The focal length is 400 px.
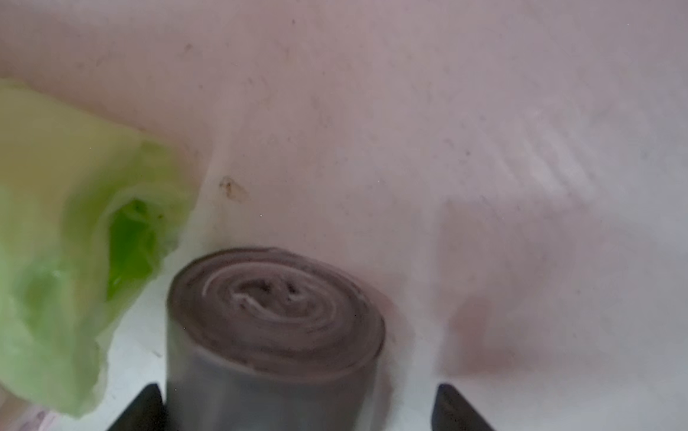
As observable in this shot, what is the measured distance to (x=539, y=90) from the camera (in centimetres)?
8.6

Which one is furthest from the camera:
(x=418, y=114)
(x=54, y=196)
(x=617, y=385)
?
(x=617, y=385)

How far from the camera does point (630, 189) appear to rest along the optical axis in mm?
91

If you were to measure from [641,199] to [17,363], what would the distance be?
131 mm

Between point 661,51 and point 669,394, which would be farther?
point 669,394

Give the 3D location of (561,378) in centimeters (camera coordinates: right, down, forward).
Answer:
(5.4, 3.8, 11.2)

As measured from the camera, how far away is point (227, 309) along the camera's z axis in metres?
0.09

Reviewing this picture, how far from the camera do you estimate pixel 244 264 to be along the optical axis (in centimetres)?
10.0

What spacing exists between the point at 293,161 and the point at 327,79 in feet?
0.07

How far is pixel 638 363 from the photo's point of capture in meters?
0.11

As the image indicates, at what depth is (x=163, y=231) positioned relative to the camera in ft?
0.30

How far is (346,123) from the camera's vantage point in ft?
0.30

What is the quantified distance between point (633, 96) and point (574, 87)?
0.01 metres

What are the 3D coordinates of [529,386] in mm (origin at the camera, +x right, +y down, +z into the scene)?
(47, 40, 114)

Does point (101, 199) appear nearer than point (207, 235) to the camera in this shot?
Yes

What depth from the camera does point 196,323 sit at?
0.08m

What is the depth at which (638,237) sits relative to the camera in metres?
0.10

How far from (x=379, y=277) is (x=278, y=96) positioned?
0.165 feet

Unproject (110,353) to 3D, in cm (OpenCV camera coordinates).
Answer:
(-7.8, 4.2, 12.8)

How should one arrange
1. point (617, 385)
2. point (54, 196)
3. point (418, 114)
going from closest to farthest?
point (54, 196) < point (418, 114) < point (617, 385)

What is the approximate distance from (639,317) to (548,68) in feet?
0.19

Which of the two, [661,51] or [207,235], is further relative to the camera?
[207,235]

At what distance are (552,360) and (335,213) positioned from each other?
6.4 cm
